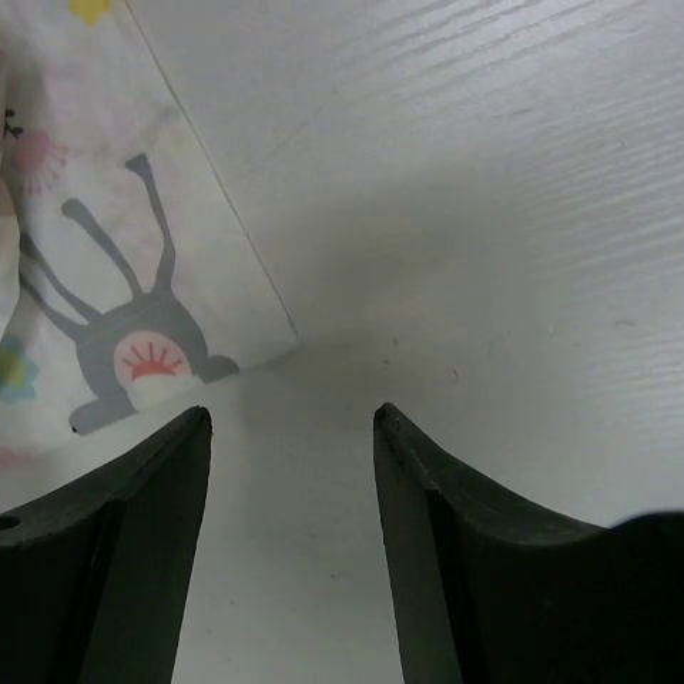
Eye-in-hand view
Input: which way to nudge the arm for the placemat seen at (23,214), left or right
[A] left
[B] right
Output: A
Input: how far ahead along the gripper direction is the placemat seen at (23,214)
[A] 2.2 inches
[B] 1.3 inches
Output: A
